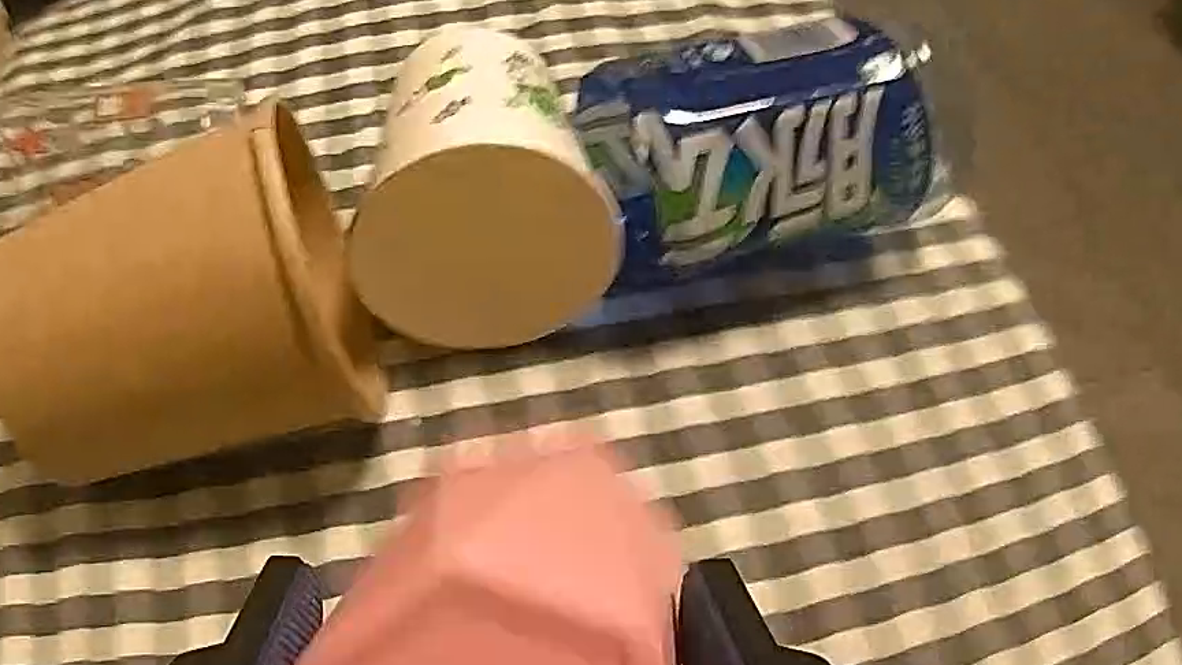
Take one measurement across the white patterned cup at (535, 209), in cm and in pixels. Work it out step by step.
Physical span ≈ 6.5 cm
Edges: (377, 163), (622, 235)
Span in the image = √((622 − 377)² + (235 − 163)²) = 255 px
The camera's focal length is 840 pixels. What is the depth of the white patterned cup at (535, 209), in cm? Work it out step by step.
Distance = focal length × physical span / span in the image = 840 × 6.5 / 255 = 21.4 cm
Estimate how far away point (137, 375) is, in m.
0.178
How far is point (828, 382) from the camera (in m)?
0.234
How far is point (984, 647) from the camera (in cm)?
18.9
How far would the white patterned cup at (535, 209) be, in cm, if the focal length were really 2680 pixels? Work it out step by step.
Distance = focal length × physical span / span in the image = 2680 × 6.5 / 255 = 68.3 cm
